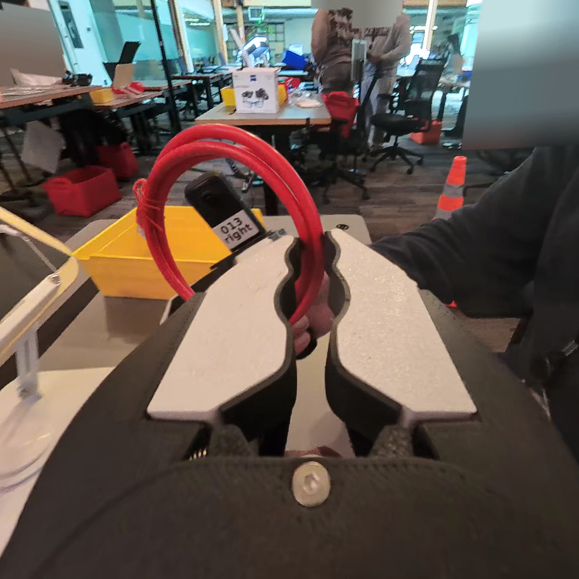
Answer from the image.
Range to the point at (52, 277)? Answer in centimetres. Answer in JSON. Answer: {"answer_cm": 38.5}
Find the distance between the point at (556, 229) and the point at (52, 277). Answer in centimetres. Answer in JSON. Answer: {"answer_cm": 60.0}
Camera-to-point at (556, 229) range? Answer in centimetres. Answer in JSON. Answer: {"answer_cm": 36.5}
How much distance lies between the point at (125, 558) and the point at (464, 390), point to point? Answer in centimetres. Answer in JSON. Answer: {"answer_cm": 6.3}
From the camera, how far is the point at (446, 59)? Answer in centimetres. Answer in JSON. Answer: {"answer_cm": 294.4}
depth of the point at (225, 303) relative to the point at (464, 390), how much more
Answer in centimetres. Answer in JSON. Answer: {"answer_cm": 2.6}
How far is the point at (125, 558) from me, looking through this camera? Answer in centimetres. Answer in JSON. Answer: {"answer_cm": 4.7}
